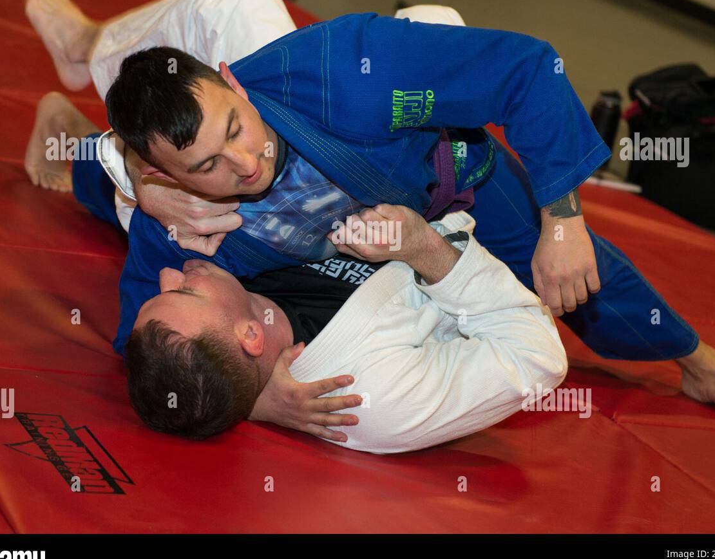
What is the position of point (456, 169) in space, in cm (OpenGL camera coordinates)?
(24, 26, -210)

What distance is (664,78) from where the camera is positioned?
483 centimetres

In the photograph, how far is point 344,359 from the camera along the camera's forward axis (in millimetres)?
1805

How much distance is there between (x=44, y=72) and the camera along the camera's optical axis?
378 cm

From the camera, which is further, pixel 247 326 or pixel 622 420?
pixel 622 420

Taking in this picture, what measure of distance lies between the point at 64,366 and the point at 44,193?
1087 mm

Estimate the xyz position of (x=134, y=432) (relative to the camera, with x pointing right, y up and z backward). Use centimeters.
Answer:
(-44, -30, -175)

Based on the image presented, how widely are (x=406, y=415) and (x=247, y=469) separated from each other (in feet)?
1.07

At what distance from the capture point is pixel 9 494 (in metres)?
1.46

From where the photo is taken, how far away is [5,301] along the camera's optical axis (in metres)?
2.15

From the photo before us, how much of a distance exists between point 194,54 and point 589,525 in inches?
70.3

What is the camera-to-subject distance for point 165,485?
5.22ft

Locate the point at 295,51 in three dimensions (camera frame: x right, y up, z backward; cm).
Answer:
(-13, 47, -180)

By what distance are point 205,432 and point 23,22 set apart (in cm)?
321

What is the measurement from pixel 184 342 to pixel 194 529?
0.36m

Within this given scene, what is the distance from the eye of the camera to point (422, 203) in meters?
2.00

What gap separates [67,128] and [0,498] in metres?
1.67

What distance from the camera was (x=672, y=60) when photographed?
7149 millimetres

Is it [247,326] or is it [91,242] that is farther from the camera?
[91,242]

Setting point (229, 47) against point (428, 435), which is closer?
point (428, 435)

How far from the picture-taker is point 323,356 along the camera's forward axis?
1817 mm
